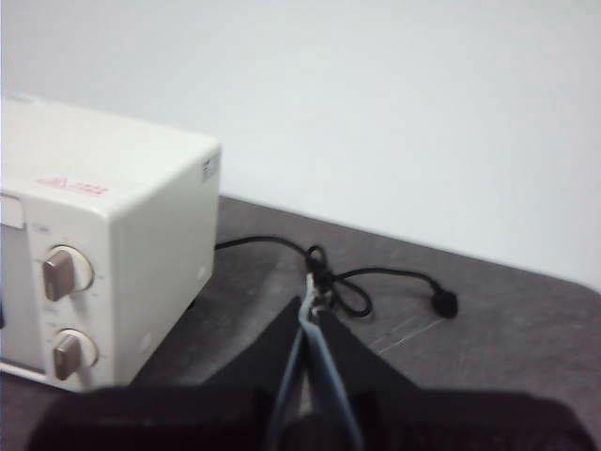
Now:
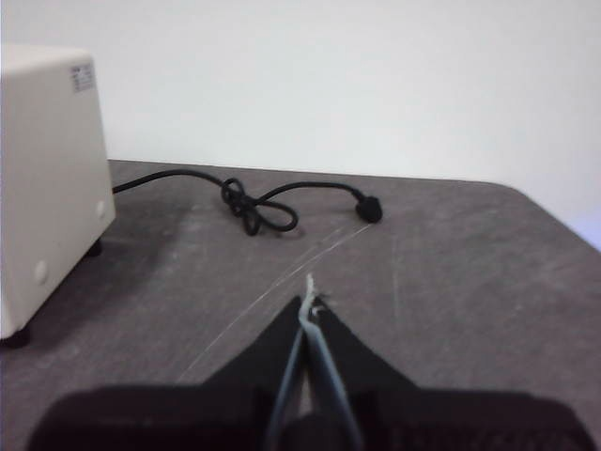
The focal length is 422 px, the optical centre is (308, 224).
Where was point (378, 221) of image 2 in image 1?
[452, 317]
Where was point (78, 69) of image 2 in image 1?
[209, 161]
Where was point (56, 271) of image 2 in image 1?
[158, 338]
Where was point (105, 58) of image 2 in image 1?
[226, 107]
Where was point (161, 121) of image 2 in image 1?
[263, 168]
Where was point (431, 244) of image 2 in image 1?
[502, 359]
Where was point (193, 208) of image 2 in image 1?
[278, 265]
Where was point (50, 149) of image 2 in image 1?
[173, 241]
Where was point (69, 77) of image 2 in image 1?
[201, 170]
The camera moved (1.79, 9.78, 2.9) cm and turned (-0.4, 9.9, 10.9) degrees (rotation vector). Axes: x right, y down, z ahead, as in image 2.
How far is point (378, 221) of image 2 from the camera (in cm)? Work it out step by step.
In image 1: (452, 317)
Lens distortion: small
Corrected for the turn = (452, 317) rotated by (0.4, -9.9, -10.9) degrees = (388, 289)
Parallax in y = 289 - 221 = 68 px
Pixels from centre = 289 - 224 = 65 px
Depth = (focal length · move down - pixels from centre · move ahead) / parallax = (422 · 9.78 - 65 · 2.9) / 68 = (4127.16 - 188.5) / 68 = 3938.66 / 68 = 57.9 cm
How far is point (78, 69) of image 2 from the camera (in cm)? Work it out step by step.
In image 1: (209, 161)
Lens distortion: small
Corrected for the turn = (209, 161) rotated by (0.4, -9.9, -10.9) degrees = (117, 182)
Parallax in y = 182 - 69 = 113 px
Pixels from centre = 182 - 224 = -42 px
Depth = (focal length · move down - pixels from centre · move ahead) / parallax = (422 · 9.78 - (-42) · 2.9) / 113 = (4127.16 - (-121.8)) / 113 = 4248.96 / 113 = 37.6 cm
